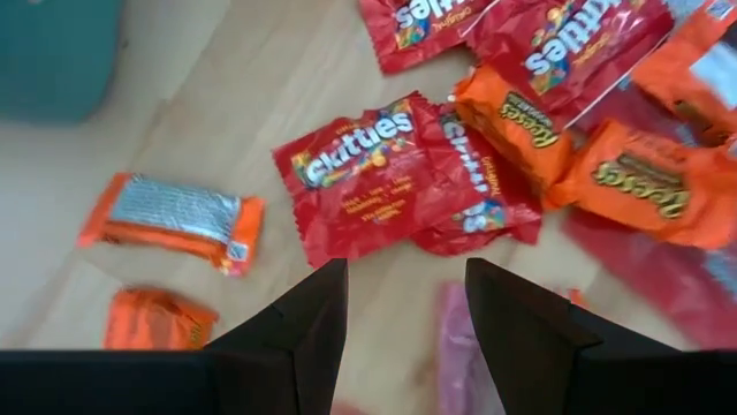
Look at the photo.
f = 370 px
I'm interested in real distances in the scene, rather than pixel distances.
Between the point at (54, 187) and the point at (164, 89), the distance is 8 centimeters.
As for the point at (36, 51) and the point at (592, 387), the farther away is the point at (36, 51).
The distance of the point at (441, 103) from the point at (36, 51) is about 17 centimeters.
